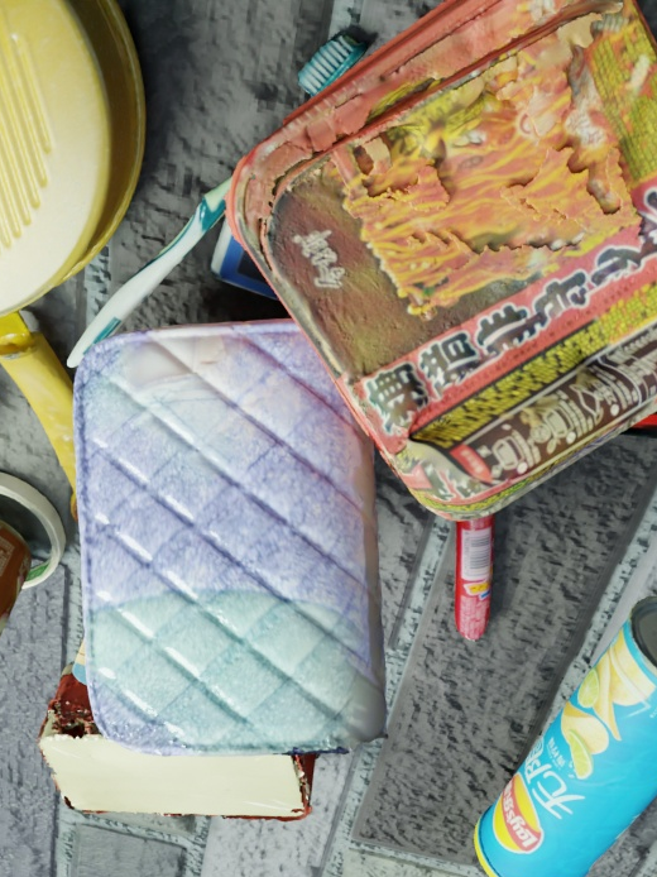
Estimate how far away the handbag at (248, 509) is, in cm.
53.1
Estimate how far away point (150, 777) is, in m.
0.699
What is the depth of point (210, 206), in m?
0.499
